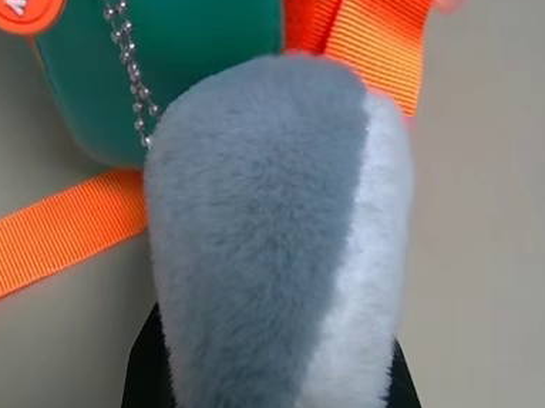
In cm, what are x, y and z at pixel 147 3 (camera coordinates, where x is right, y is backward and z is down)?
(-2.5, -11.0, -3.9)

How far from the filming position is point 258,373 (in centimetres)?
6.8

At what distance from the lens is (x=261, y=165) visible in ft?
0.260

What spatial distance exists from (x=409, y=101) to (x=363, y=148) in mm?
64

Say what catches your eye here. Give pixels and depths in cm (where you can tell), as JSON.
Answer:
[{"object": "grey plush toy charm", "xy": [275, 259], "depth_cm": 7.3}, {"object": "bead chain", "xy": [118, 33]}]

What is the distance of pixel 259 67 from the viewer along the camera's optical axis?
97 millimetres

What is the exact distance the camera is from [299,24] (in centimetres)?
12.4

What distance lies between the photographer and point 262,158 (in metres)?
0.080

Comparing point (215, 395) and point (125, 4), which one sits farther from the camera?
point (125, 4)

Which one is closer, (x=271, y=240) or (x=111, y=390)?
(x=271, y=240)

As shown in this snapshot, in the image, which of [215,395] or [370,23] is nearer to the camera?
[215,395]

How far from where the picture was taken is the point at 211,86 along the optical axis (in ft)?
0.304

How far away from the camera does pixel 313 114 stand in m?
0.087

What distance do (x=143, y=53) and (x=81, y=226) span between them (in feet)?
0.217

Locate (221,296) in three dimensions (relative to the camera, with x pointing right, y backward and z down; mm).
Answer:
(-7, -72, 12)

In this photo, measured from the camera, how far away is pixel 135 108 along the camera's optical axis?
131 mm
